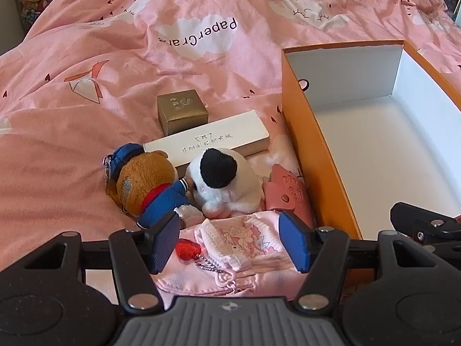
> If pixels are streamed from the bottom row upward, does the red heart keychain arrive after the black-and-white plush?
no
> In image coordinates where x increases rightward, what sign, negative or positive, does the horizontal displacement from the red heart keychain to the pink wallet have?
positive
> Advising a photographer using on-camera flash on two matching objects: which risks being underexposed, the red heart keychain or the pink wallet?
the pink wallet
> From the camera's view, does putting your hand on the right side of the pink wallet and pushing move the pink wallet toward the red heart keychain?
yes
